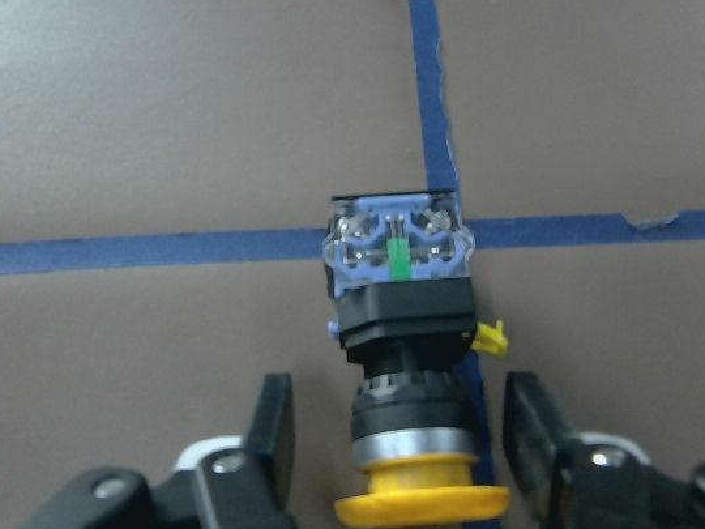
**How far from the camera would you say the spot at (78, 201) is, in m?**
The spot at (78, 201) sits 0.185 m from the camera.

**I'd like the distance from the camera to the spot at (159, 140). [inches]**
In this image, the depth of the spot at (159, 140) is roughly 7.6 in.

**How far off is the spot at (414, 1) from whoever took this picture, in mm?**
The camera is separated from the spot at (414, 1) by 213 mm.

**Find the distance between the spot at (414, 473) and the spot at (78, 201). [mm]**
The vector from the spot at (414, 473) to the spot at (78, 201) has a length of 127 mm.

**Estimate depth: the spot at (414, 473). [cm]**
The estimated depth of the spot at (414, 473) from the camera is 13.1 cm.

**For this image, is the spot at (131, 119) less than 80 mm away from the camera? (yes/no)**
No

